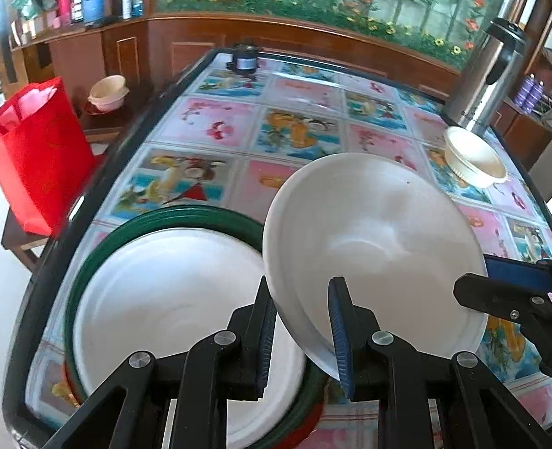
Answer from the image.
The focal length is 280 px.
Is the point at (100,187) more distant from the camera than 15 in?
No.
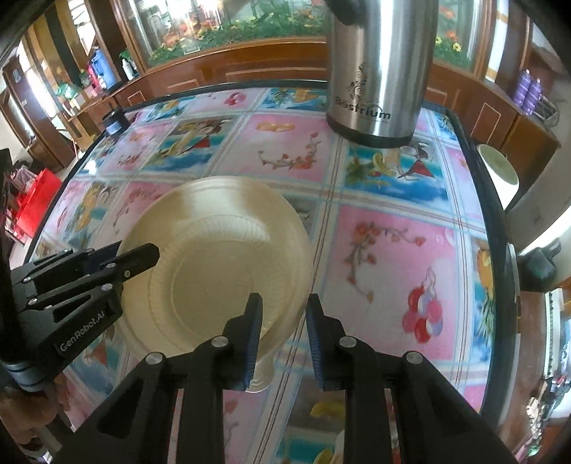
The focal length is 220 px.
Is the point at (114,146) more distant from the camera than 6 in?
Yes.
